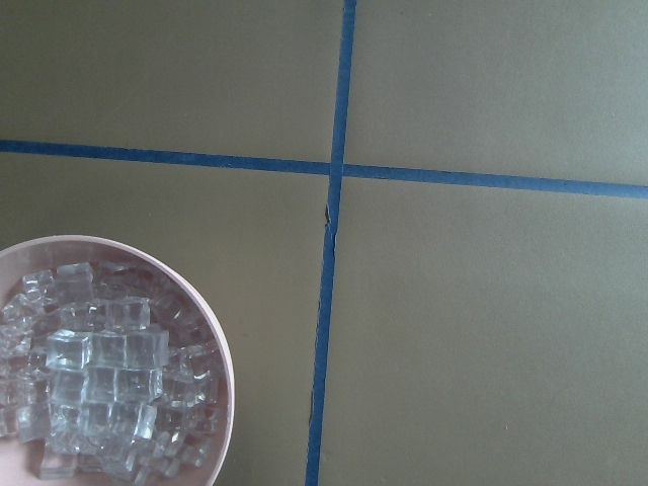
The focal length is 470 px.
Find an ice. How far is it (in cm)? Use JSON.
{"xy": [68, 346], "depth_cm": 32.2}
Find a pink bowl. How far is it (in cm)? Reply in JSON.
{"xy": [32, 255], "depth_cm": 30.3}
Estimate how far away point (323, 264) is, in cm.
38.0
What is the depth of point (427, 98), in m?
0.38
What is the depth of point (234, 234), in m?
0.38
